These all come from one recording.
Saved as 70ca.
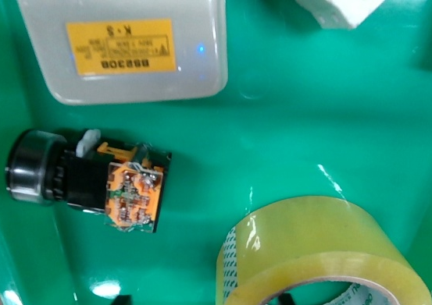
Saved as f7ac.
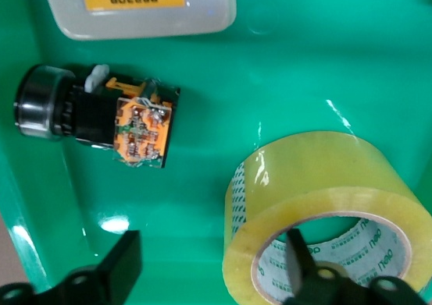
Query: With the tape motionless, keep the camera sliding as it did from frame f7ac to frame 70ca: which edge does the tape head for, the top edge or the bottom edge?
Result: The bottom edge.
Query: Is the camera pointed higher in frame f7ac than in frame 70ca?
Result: No.
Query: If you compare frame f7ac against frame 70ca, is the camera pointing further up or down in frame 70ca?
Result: Up.
